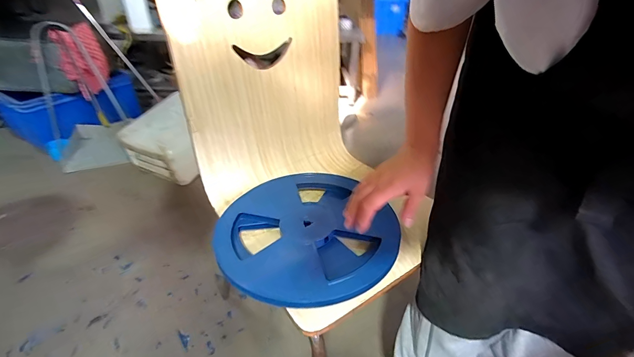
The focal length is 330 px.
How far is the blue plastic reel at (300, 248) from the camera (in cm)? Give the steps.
Edges: (212, 240), (400, 240)
Physical span ~ 33.9 cm
Span in the image = 400 - 212 = 188 px
Distance = focal length * physical span / span in the image = 330 * 33.9 / 188 = 59.5 cm
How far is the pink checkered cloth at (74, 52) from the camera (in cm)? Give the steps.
Edges: (53, 28), (89, 100)
Physical span ~ 37.4 cm
Span in the image = sqrt((89 - 53)**2 + (100 - 28)**2) = 80 px
Distance = focal length * physical span / span in the image = 330 * 37.4 / 80 = 154.3 cm
